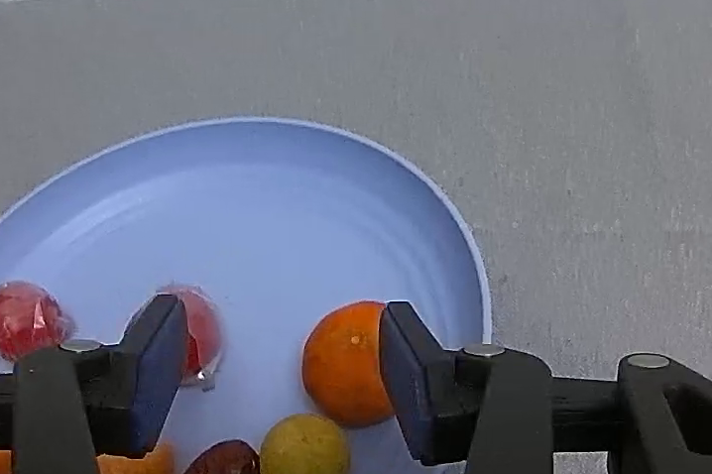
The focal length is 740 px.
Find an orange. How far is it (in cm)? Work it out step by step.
Position in the image: (342, 379)
Edge pixels: (339, 308), (351, 427)
Size in pixels = √((351 − 339)² + (427 − 308)²) = 120 px
Real size ≈ 3.6 cm
Distance = focal length × real size ÷ size in pixels = 740 × 3.6 ÷ 120 = 22.2 cm
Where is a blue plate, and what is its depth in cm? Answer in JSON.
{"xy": [288, 222], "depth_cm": 27.9}
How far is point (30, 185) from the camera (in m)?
0.338
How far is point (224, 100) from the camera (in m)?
0.356
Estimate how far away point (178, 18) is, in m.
0.427
